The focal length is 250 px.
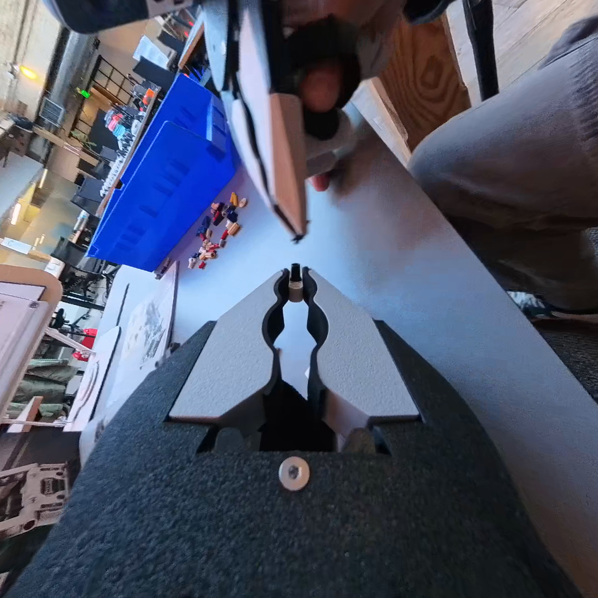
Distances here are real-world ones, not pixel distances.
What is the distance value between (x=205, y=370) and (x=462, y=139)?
1.216 feet

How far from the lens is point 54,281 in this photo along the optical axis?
0.451m

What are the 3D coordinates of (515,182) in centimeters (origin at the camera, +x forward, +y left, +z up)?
(26.6, -22.9, 12.4)

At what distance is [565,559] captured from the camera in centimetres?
7.6

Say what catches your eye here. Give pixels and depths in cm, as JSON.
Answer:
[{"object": "black pin", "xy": [296, 274], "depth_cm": 13.5}, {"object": "blue bin", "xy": [168, 187], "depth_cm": 36.5}, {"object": "white table", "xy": [404, 291], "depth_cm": 13.9}]

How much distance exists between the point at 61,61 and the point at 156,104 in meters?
3.302

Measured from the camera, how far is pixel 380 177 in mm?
179

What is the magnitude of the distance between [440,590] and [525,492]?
0.256 feet

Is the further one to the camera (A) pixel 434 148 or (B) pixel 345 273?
(A) pixel 434 148

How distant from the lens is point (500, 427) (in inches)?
3.75

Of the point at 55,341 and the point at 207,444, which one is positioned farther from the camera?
the point at 55,341

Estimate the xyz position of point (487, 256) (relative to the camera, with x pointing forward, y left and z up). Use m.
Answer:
(0.361, -0.272, 0.061)

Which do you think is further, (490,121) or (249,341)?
(490,121)

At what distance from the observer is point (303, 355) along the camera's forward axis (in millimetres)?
171

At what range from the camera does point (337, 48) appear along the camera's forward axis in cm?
12.6

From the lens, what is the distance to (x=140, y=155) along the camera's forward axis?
500mm

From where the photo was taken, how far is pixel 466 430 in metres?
0.061

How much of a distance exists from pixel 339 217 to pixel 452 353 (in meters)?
0.124
